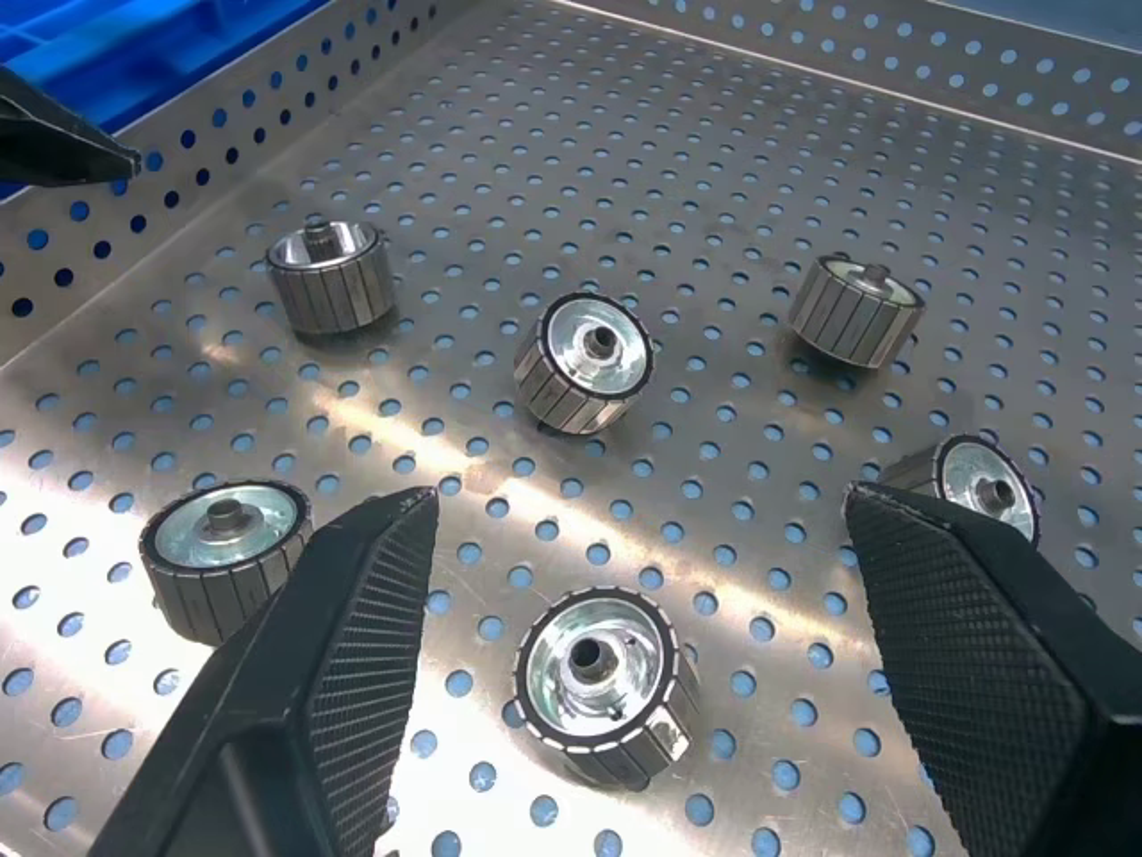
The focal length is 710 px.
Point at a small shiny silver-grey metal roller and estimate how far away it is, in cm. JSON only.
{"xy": [850, 311], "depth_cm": 23.7}
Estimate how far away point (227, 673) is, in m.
0.063
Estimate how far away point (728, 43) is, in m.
0.397
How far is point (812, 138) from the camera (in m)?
0.354
